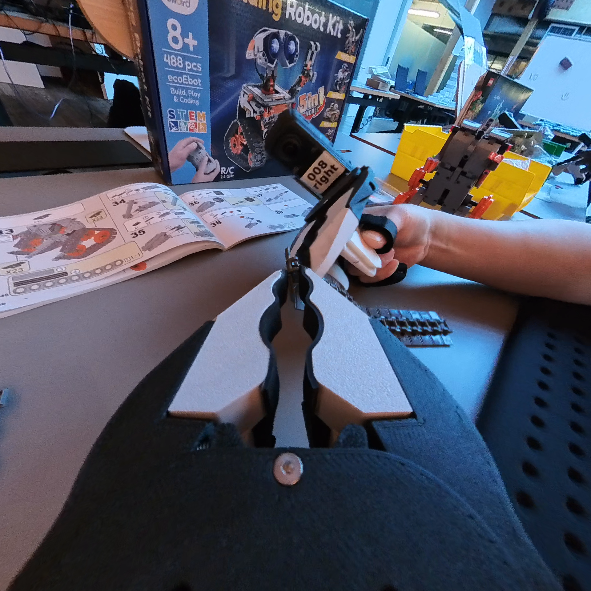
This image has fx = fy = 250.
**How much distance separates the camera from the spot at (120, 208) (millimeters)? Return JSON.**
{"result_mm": 259}

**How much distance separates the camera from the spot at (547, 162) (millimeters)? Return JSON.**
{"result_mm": 704}

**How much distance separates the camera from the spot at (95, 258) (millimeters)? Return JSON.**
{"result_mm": 221}

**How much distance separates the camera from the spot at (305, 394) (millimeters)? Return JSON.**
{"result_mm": 173}

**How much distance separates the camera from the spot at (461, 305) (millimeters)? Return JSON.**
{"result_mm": 295}

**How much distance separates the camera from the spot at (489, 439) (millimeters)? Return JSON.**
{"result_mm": 169}

